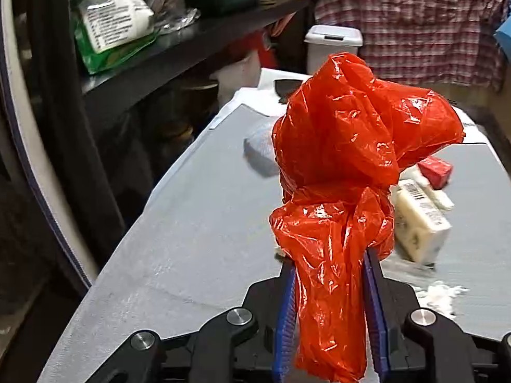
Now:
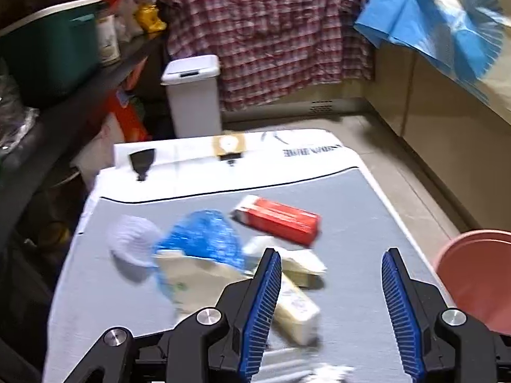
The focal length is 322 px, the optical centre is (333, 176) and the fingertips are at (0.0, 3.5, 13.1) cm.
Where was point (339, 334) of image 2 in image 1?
[454, 266]
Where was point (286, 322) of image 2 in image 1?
[417, 232]
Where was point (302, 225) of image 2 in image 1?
[437, 169]
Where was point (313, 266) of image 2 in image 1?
[443, 201]
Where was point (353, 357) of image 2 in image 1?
[466, 285]
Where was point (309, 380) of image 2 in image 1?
[420, 295]
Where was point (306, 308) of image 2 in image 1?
[440, 221]
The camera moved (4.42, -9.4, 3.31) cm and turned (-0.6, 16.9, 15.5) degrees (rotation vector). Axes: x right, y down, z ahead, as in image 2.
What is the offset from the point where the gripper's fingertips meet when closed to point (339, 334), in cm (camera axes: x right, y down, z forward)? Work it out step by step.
In image 1: (454, 266)
Lens distortion: too large to triangulate
Depth ≈ 29.5 cm
Right of the camera ≈ 0.7 cm
Down from the camera ≈ 16.0 cm
From the fingertips = (right, down, depth) − fingertips = (0.7, 16.0, 29.5) − (0.0, 3.5, 13.1) = (0.7, 12.5, 16.4) cm
Between the fingers? no
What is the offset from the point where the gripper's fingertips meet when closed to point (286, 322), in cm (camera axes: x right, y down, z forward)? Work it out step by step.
In image 1: (417, 232)
Lens distortion: too large to triangulate
Depth ≈ 26.8 cm
Right of the camera ≈ -4.2 cm
Down from the camera ≈ 13.3 cm
From the fingertips = (right, down, depth) − fingertips = (-4.2, 13.3, 26.8) − (0.0, 3.5, 13.1) = (-4.2, 9.8, 13.7) cm
Between the fingers? no
